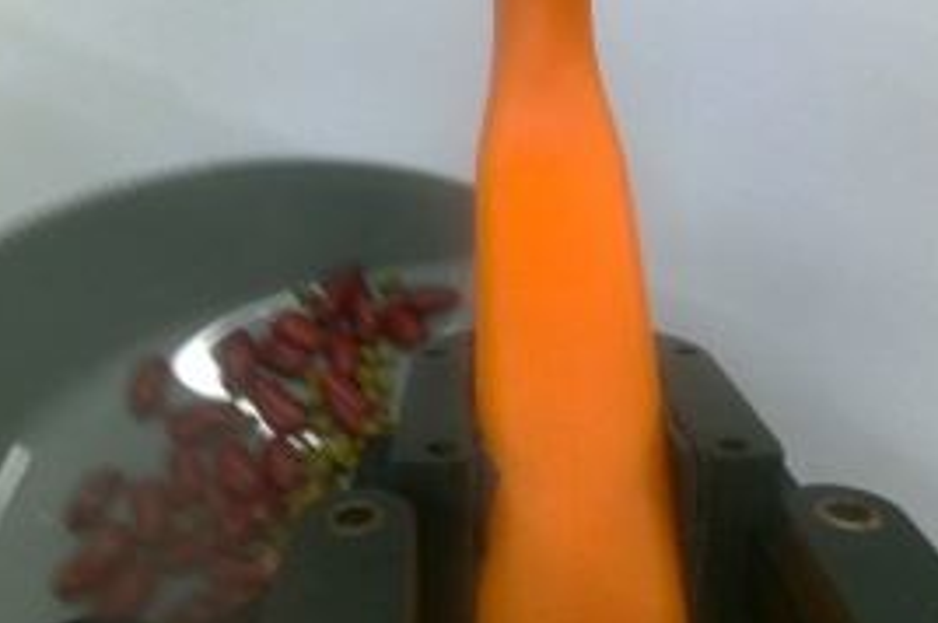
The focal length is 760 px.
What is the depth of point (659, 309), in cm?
18.5
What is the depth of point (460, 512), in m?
0.077
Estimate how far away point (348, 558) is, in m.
0.066
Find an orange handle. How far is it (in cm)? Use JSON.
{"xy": [582, 614], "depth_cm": 7.6}
